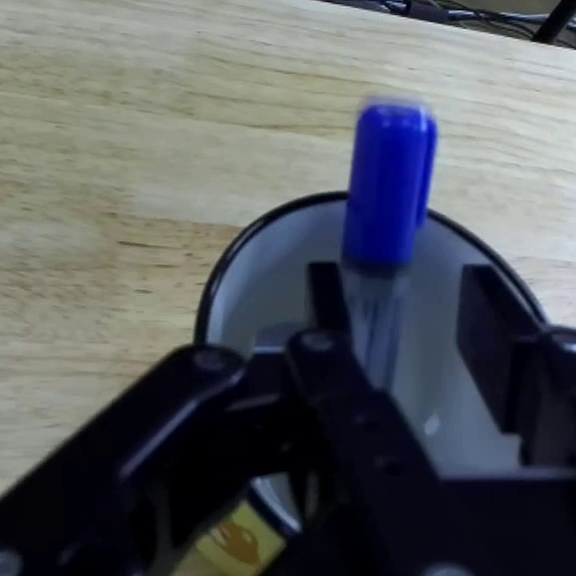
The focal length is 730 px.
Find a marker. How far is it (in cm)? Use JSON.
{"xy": [393, 155], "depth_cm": 17.1}
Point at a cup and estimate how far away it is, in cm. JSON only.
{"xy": [255, 287], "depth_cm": 17.6}
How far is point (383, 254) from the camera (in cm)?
18.3
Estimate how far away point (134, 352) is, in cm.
24.4
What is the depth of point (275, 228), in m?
0.181
